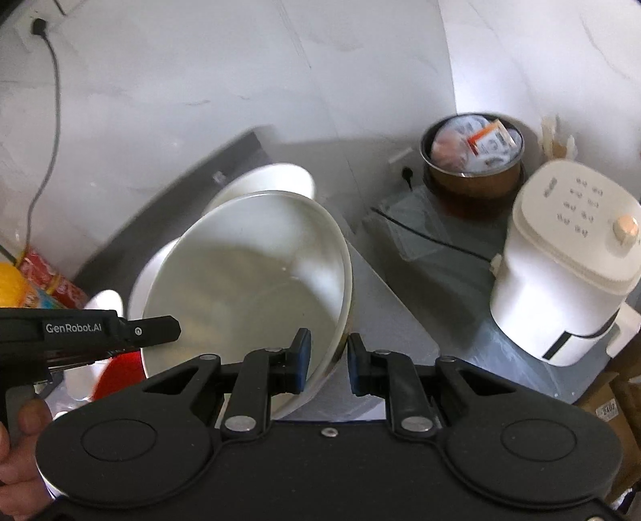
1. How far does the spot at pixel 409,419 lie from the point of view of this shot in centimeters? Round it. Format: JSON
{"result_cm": 6}
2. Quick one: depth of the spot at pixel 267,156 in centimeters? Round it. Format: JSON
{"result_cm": 55}
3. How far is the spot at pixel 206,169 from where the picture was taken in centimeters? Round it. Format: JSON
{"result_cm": 55}
